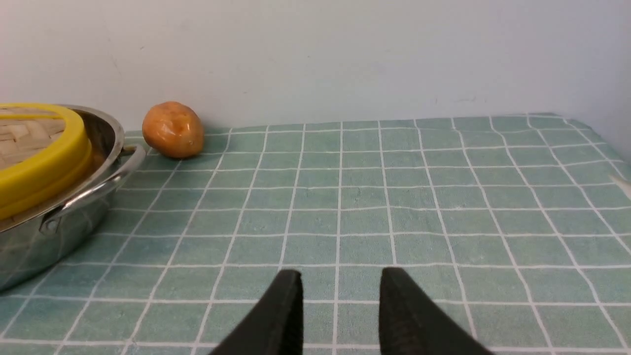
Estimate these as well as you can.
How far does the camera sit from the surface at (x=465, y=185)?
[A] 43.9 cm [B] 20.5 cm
A

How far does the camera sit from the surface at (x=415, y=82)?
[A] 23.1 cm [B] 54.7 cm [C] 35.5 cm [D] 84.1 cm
B

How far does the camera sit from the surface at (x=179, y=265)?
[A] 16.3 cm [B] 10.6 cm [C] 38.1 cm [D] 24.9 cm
C

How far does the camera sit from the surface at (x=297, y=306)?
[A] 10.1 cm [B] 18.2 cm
A

